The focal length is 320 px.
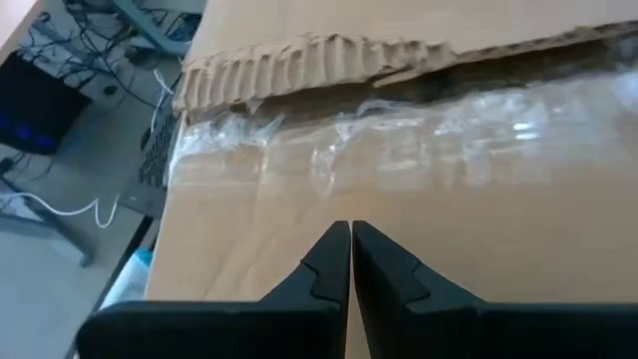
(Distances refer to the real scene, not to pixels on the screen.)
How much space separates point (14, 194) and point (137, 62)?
3.578 feet

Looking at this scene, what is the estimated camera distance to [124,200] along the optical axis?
0.78 meters

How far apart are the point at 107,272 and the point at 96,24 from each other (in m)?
1.85

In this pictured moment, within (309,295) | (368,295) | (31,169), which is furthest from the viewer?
(31,169)

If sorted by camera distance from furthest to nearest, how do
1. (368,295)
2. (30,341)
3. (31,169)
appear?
(31,169) > (30,341) > (368,295)

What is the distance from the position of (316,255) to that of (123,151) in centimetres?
201.8

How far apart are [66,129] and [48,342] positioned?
1.27 metres

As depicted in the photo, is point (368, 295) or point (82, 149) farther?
point (82, 149)

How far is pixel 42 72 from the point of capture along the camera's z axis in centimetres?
184.2

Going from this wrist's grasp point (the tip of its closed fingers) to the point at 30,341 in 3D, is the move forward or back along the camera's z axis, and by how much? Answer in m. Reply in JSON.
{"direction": "forward", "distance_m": 1.365}

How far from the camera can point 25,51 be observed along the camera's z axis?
1.88 metres

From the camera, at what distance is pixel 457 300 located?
0.190ft

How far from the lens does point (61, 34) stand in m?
2.05

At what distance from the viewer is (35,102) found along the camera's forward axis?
1.85 m

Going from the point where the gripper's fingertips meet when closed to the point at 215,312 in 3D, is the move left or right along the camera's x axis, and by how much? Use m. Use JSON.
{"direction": "left", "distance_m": 0.021}

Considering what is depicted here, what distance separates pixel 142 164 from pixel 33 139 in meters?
1.69

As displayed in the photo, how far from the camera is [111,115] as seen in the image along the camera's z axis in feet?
6.35

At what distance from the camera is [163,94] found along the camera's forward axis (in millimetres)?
1773

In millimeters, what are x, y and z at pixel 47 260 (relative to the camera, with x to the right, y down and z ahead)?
(-1413, 402, 1643)

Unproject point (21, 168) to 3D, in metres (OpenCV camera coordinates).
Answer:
(-1.952, -0.096, 2.075)

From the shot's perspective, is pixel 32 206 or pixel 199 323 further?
pixel 32 206

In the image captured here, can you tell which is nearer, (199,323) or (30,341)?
(199,323)

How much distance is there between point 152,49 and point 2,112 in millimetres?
856

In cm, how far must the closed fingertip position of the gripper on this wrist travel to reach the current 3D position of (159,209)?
72.1

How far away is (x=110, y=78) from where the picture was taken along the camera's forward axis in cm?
209.6

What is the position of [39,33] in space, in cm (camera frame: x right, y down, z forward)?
(-175.9, -93.0, 199.2)

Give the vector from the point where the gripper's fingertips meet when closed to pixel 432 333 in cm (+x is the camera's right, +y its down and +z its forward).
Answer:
(0.7, 0.4, -6.1)
